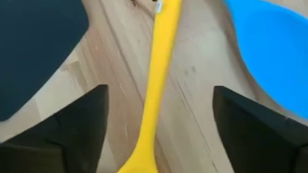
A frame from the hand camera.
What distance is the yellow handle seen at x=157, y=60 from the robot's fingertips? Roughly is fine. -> Something like 0.07 m.
